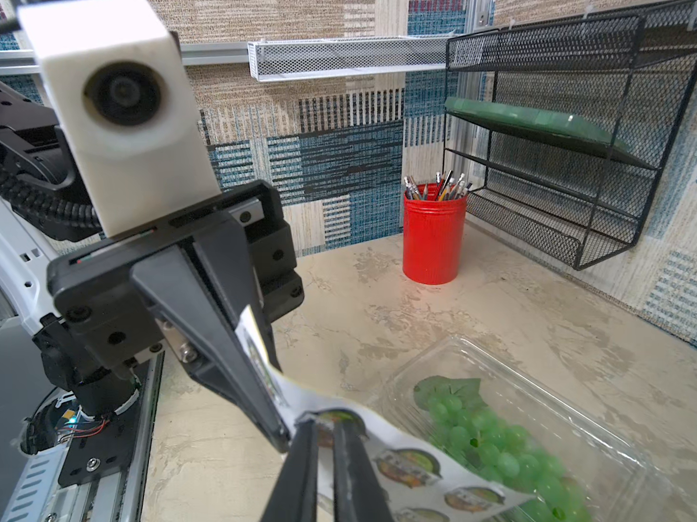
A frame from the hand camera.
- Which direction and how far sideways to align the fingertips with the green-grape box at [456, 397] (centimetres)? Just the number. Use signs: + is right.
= 13.7
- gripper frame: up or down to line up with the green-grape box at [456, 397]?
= down
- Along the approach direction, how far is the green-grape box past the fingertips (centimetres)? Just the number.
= 18.4
